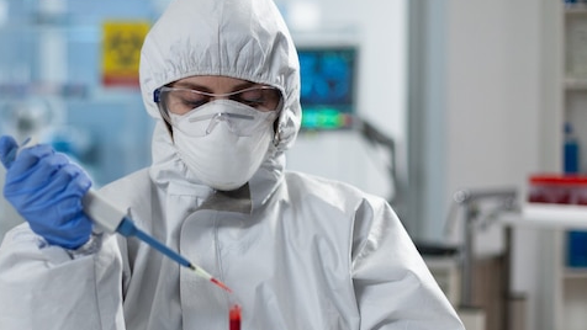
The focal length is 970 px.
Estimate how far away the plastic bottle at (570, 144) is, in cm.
374.6
